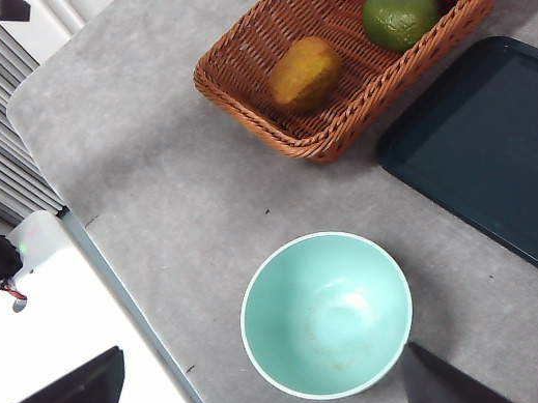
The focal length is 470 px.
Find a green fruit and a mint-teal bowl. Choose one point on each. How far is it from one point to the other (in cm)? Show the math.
Green fruit: pixel (394, 23), depth ≈ 41.0 cm
Mint-teal bowl: pixel (328, 306), depth ≈ 37.6 cm
Offset across the image ≈ 25.1 cm
Depth offset = 41.0 - 37.6 = 3.4 cm
Total distance = √(offset across the image² + depth offset²) = √(25.1² + 3.4²) = 25.3 cm
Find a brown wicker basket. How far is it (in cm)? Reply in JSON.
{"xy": [232, 72], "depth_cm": 49.3}
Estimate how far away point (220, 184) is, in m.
0.477
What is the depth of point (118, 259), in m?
0.481
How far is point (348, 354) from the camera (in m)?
0.352
